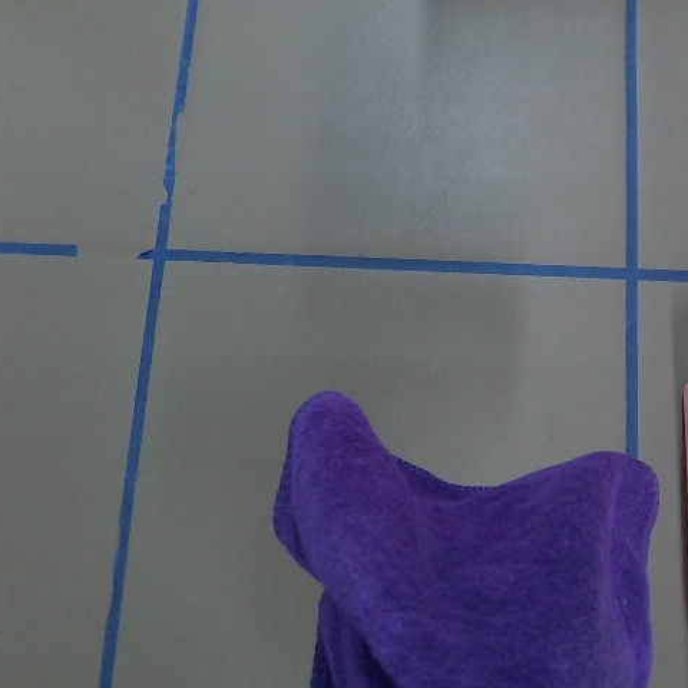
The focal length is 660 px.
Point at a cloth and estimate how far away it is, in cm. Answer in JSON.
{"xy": [379, 536], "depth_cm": 16.4}
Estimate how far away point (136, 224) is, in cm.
56.8
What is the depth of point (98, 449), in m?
0.536
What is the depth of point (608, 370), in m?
0.543
